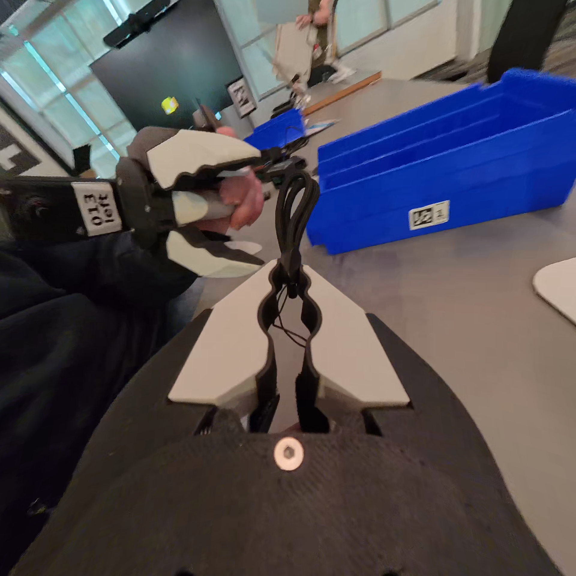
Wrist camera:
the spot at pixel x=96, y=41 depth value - 363.6 cm
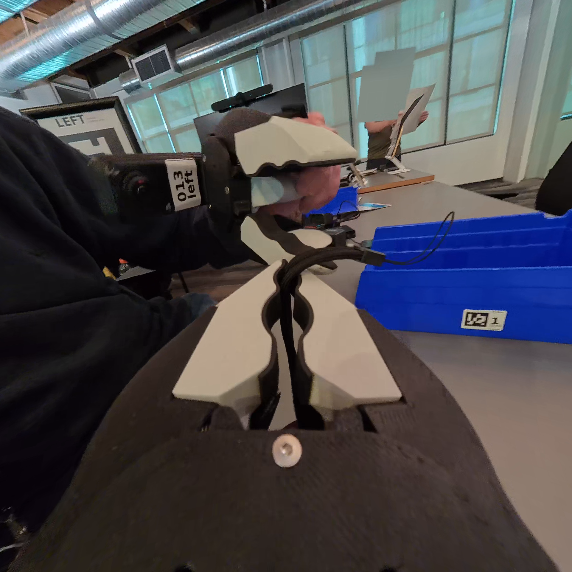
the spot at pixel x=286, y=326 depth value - 13.1 cm
